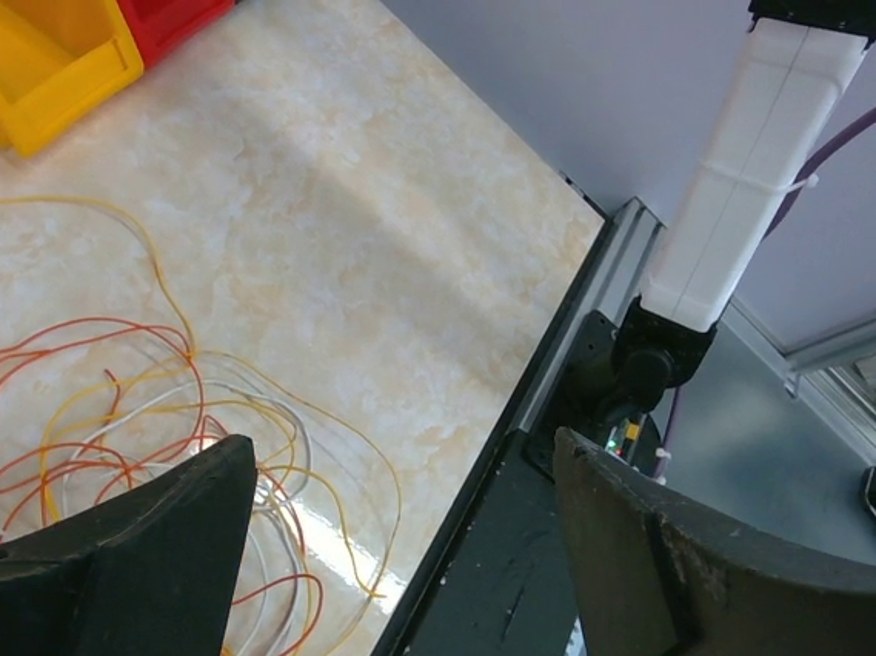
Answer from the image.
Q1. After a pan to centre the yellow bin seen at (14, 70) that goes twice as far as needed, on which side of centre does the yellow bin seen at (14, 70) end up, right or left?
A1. right

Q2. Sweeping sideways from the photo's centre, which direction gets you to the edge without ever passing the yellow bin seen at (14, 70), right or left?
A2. right

